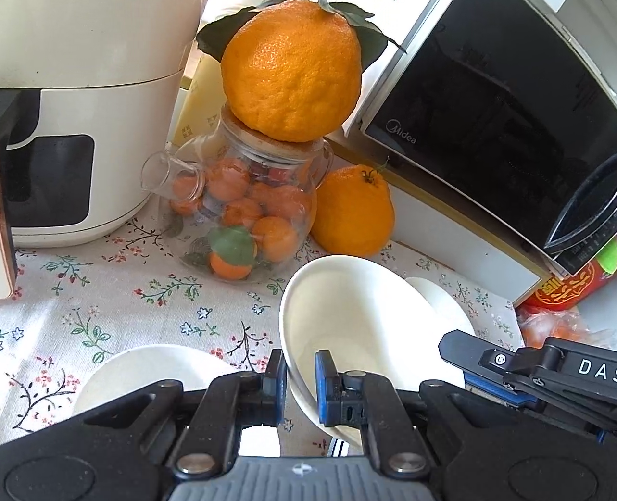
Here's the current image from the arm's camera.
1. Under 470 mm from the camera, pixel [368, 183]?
yes
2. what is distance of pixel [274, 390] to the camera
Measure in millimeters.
101
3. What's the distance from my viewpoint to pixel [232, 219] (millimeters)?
265
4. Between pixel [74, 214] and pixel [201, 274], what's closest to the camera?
pixel [74, 214]
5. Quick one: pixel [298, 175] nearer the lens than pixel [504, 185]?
yes
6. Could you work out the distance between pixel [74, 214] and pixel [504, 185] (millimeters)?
453
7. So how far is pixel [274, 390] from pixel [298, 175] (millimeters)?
196
